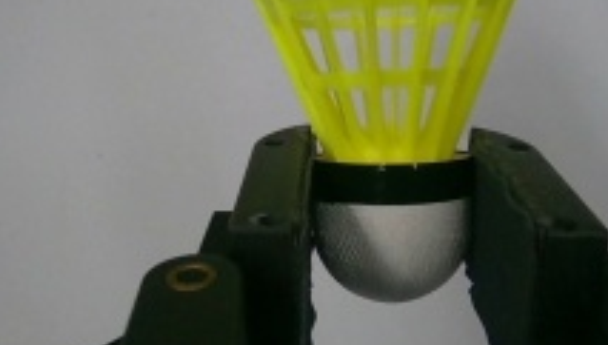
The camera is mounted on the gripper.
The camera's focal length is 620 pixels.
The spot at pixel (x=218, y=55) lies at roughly 28.4 centimeters from the camera.
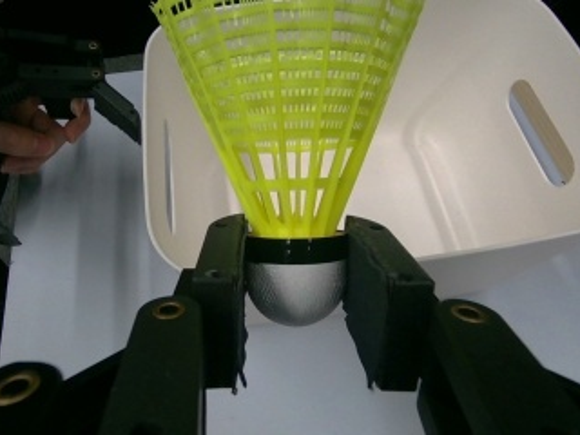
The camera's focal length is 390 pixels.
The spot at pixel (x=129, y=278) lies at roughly 31.6 centimeters from the camera.
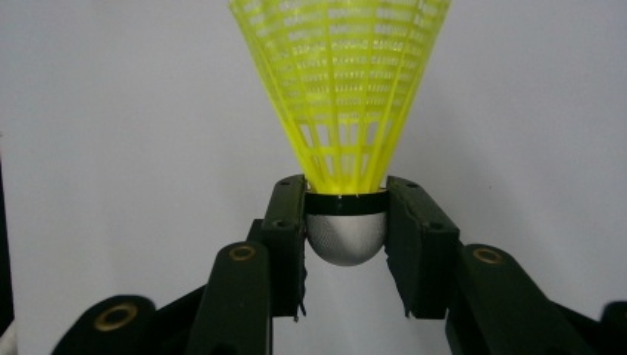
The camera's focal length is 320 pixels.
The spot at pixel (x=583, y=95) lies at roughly 20.7 centimeters from the camera.
